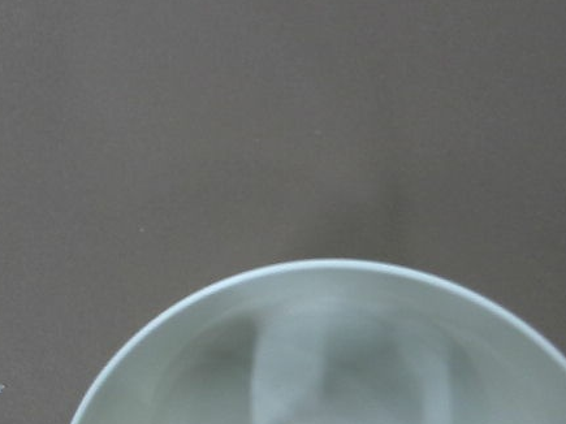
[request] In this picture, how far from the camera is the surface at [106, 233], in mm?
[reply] 171
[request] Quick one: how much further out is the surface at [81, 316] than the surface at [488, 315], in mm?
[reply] 36
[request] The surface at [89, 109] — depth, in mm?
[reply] 173
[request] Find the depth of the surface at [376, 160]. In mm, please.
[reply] 165
